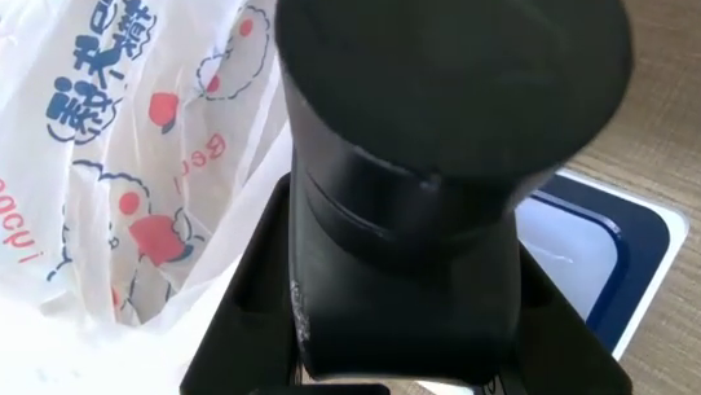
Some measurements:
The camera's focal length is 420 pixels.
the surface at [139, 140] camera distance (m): 0.306
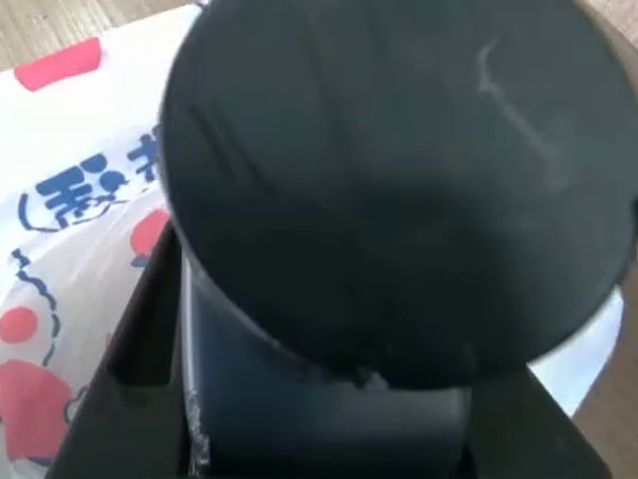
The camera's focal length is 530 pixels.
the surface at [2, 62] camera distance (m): 0.289
